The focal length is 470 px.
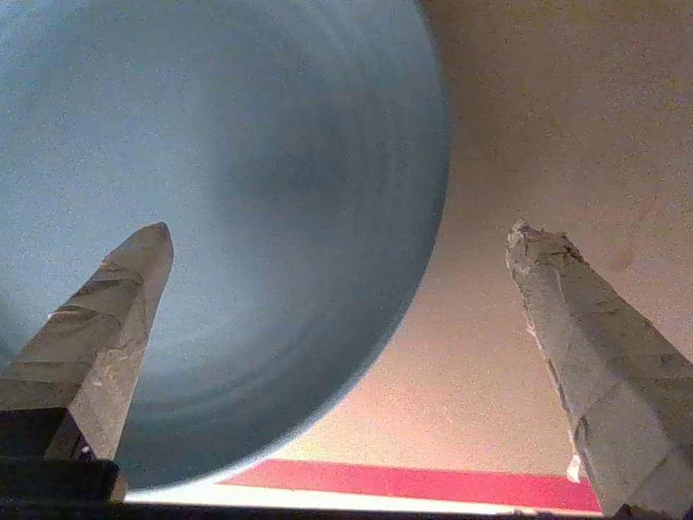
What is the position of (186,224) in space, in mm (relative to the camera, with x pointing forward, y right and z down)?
(157, -56, -12)

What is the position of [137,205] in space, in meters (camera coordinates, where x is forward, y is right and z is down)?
(0.159, -0.075, -0.020)

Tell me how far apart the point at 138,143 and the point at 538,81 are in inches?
5.39

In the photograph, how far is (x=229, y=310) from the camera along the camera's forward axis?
15.1 centimetres

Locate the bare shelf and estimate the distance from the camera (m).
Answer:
(600, 144), 0.148 m

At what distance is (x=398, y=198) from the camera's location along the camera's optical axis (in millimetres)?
141

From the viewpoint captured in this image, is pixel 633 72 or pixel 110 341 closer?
pixel 110 341

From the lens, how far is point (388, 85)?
14.5cm

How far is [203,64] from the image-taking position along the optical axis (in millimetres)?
160

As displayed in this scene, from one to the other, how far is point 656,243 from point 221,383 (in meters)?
0.139

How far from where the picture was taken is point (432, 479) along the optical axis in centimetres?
14.3

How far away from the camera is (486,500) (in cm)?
14.1

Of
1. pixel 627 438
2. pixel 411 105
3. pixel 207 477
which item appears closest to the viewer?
pixel 627 438

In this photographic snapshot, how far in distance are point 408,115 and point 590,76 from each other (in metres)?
0.060

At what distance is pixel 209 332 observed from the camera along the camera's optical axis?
15.1 cm

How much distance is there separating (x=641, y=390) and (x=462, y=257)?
0.078 metres

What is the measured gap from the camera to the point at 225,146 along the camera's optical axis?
0.158m
